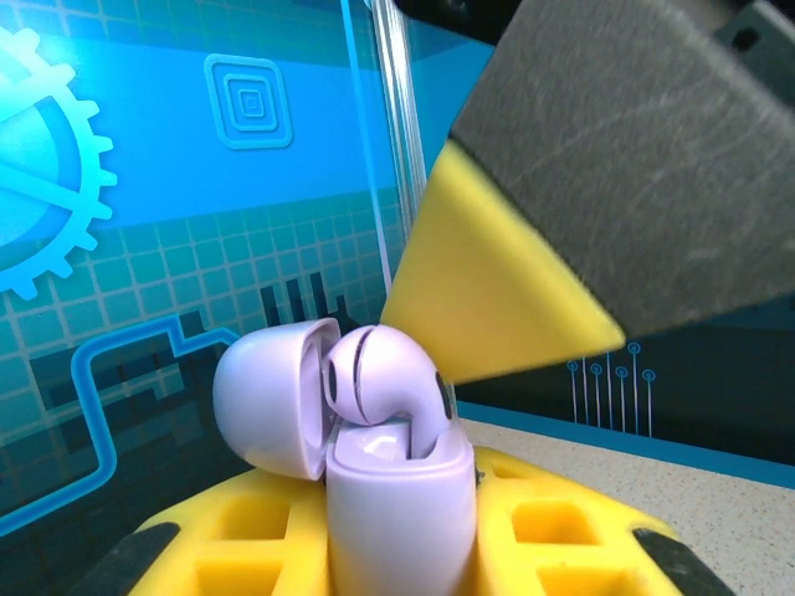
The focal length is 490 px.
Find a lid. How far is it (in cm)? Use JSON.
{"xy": [270, 395], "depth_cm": 6.2}
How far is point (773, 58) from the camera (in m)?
0.06
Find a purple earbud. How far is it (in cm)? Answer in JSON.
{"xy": [377, 383], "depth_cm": 6.7}
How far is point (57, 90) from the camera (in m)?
0.47
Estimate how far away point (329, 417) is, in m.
0.07
